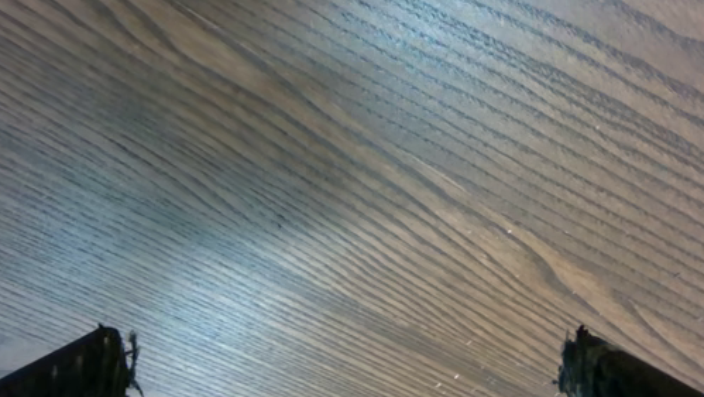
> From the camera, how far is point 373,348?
0.23 metres
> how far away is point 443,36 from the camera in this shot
0.17 metres
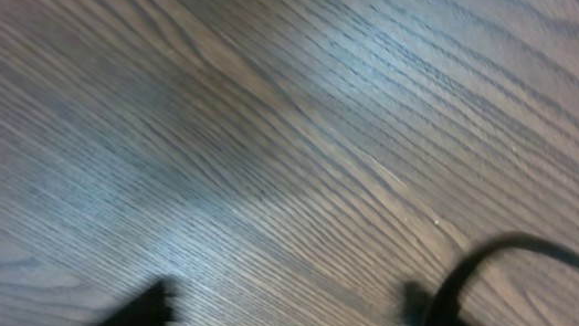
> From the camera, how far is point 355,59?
0.17 metres
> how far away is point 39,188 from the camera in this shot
0.19 metres
